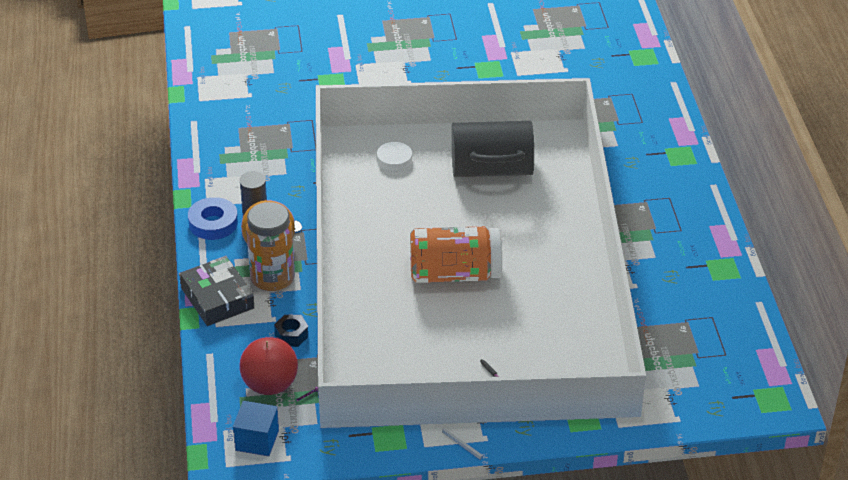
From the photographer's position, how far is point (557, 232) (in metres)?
2.544

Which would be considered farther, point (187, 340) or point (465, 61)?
point (465, 61)

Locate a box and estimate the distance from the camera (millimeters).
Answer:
[216, 290], 2418 millimeters

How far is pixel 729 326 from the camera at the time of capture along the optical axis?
241.2 centimetres

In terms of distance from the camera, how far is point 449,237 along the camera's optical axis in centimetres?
242.8

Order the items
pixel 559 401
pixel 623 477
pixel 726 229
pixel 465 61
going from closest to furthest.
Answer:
1. pixel 559 401
2. pixel 726 229
3. pixel 465 61
4. pixel 623 477

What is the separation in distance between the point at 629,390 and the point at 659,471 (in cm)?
81.9

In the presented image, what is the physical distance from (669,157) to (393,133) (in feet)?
1.329

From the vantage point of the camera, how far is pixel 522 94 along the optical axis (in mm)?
2694

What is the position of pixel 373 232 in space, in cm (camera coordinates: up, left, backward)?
(1.0, 7.0, -254.3)

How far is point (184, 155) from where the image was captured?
2671 mm

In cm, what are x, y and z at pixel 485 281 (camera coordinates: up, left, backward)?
(-5.6, -8.3, -247.0)

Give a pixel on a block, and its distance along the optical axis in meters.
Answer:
[256,428], 2.218 meters

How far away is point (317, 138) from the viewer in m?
2.582

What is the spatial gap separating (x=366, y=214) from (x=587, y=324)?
36.7cm

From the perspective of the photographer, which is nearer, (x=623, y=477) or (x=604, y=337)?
(x=604, y=337)

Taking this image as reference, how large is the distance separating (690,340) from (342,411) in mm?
474

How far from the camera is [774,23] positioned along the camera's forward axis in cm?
398.7

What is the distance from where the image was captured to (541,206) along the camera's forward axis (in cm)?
258.5
